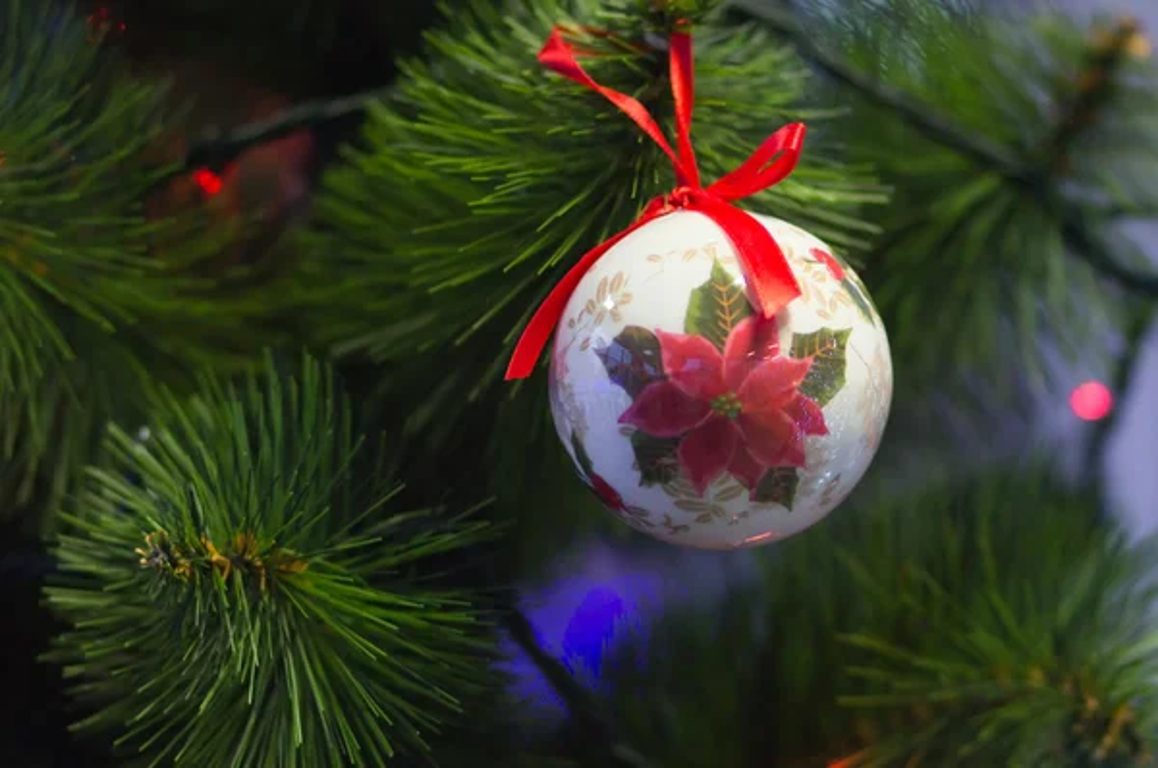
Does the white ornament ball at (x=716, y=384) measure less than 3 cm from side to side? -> no
